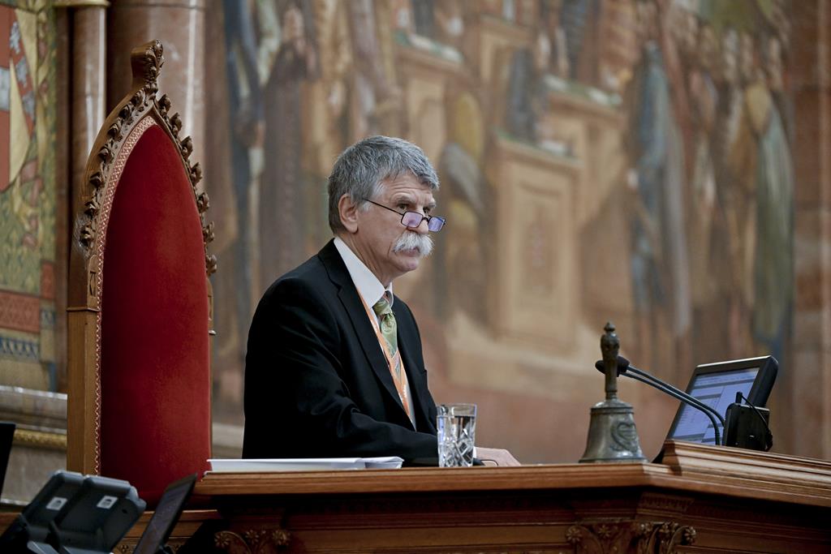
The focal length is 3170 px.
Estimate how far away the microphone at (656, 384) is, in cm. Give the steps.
Opposite edges: (598, 360), (722, 437)
True size across the line of sight ≈ 37.2 cm
Size in pixels = √((722 − 598)² + (437 − 360)²) = 146 px
Distance = focal length × true size ÷ size in pixels = 3170 × 37.2 ÷ 146 = 807.7 cm
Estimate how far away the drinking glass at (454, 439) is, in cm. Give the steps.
Opposite edges: (456, 403), (456, 467)
True size across the line of sight ≈ 14.1 cm
Size in pixels = 467 − 403 = 64 px
Distance = focal length × true size ÷ size in pixels = 3170 × 14.1 ÷ 64 = 698.4 cm
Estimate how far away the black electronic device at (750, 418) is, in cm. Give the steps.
Opposite edges: (740, 392), (741, 448)
True size across the line of sight ≈ 14.0 cm
Size in pixels = √((741 − 740)² + (448 − 392)²) = 56 px
Distance = focal length × true size ÷ size in pixels = 3170 × 14.0 ÷ 56 = 792.5 cm
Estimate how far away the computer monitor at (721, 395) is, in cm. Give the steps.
Opposite edges: (667, 439), (776, 359)
True size across the line of sight ≈ 37.2 cm
Size in pixels = √((776 − 667)² + (439 − 359)²) = 135 px
Distance = focal length × true size ÷ size in pixels = 3170 × 37.2 ÷ 135 = 873.5 cm
